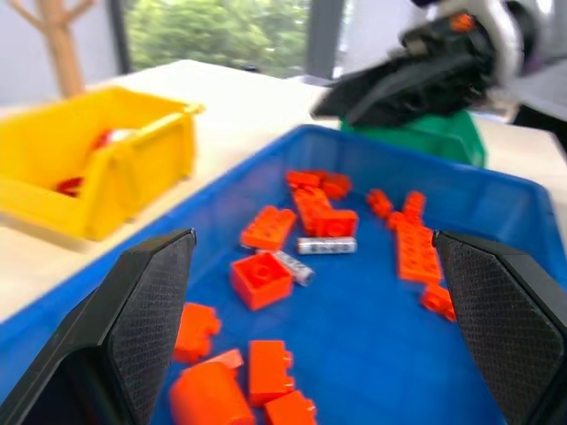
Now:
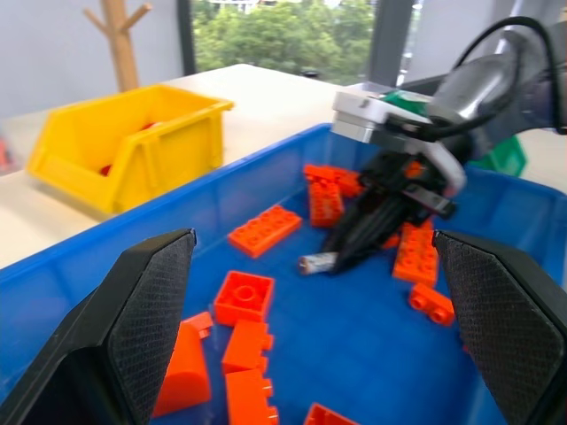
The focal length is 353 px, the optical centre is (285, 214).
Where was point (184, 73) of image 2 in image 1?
[120, 70]
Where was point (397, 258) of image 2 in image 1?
[400, 258]
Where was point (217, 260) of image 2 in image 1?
[219, 282]
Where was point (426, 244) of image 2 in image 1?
[424, 243]
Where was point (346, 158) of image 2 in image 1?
[327, 161]
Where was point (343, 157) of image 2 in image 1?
[323, 160]
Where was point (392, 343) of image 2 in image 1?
[417, 348]
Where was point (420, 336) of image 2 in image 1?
[440, 335]
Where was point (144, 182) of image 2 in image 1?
[119, 201]
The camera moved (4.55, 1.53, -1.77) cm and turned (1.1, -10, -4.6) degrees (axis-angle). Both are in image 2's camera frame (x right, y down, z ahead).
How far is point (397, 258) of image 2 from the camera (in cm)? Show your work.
Same point in image 1: (400, 258)
Lens distortion: small
Without the rotation = (400, 258) rotated by (-1.1, 10, 4.6) degrees = (469, 281)
Parallax in x = 469 - 397 = 72 px
Pixels from centre = 469 - 285 = 184 px
Depth = (focal length * move right - pixels from centre * move ahead) / parallax = (353 * 4.55 - 184 * (-1.77)) / 72 = (1606.15 - (-325.68)) / 72 = 1931.83 / 72 = 26.8 cm
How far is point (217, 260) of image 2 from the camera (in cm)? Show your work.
Same point in image 1: (219, 282)
Lens distortion: small
Without the rotation = (219, 282) rotated by (-1.1, 10, 4.6) degrees = (276, 285)
Parallax in x = 276 - 217 = 59 px
Pixels from centre = 276 - 285 = -9 px
Depth = (focal length * move right - pixels from centre * move ahead) / parallax = (353 * 4.55 - (-9) * (-1.77)) / 59 = (1606.15 - 15.93) / 59 = 1590.22 / 59 = 27.0 cm
